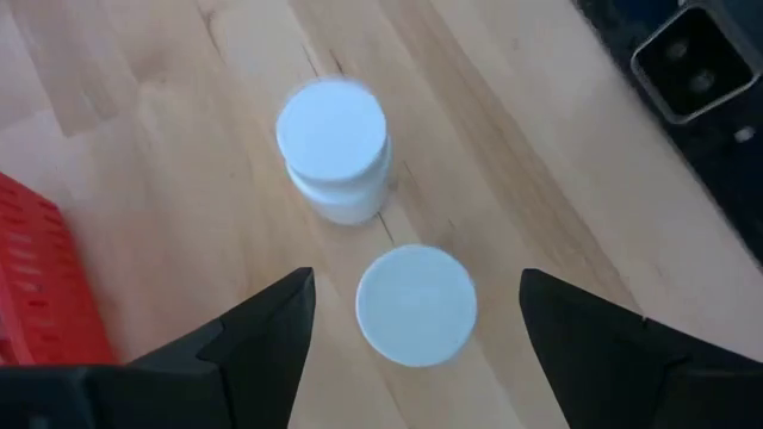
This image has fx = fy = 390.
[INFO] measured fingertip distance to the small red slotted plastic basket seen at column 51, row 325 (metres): 0.14
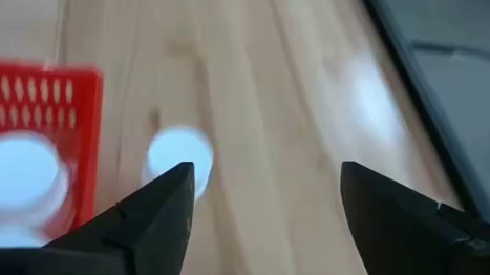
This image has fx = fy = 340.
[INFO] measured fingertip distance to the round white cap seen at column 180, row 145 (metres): 0.09
